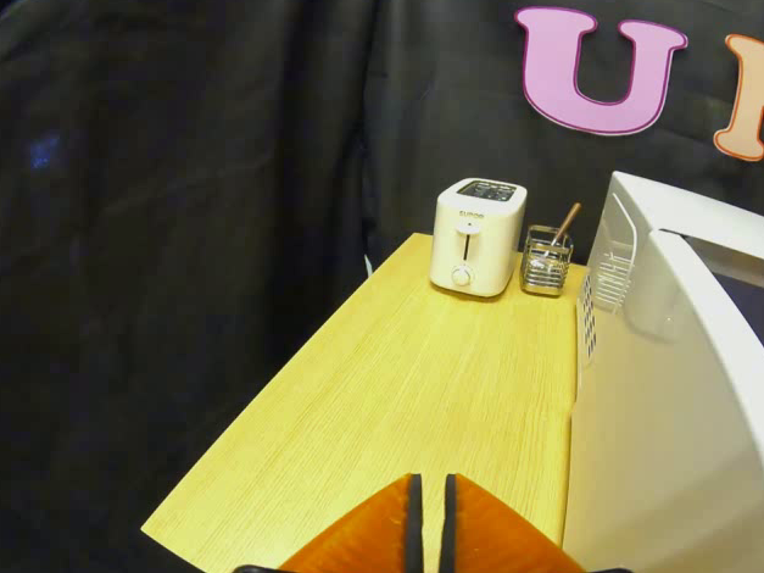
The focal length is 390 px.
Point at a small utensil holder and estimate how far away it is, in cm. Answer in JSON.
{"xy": [545, 257], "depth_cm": 60.9}
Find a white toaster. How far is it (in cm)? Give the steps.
Position in the image: (480, 205)
Edges: (434, 229), (517, 244)
Span in pixels = sqrt((517 - 434)^2 + (244 - 229)^2) = 84 px
Physical span ≈ 12.3 cm
Depth = focal length * physical span / span in pixels = 390 * 12.3 / 84 = 57.1 cm
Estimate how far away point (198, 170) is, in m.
0.377
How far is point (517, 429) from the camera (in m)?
0.379
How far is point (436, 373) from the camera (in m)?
0.440
